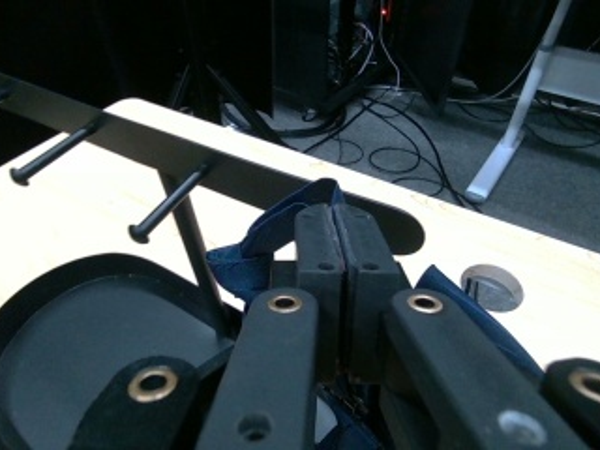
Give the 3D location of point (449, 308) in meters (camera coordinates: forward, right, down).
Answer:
(0.070, 0.026, 0.014)

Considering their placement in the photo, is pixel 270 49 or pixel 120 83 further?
pixel 270 49

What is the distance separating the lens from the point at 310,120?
5.560ft

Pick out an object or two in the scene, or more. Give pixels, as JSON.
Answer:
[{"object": "blue fabric strap", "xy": [276, 233]}]

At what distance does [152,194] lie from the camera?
445 millimetres

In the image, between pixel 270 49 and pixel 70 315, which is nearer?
pixel 70 315

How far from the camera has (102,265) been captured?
0.349m

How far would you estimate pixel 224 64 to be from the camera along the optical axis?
1489 millimetres

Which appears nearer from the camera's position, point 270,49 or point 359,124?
point 270,49

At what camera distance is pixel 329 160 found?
5.043 ft

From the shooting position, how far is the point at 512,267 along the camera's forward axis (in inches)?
14.02

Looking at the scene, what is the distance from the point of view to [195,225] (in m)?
0.226

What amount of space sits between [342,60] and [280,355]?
1753mm

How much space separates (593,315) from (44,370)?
1.390 ft

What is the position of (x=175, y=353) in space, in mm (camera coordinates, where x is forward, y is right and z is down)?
(306, -94, 97)

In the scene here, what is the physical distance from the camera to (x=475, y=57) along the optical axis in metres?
1.753

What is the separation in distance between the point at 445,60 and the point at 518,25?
433 millimetres

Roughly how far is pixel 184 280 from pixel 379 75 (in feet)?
5.558
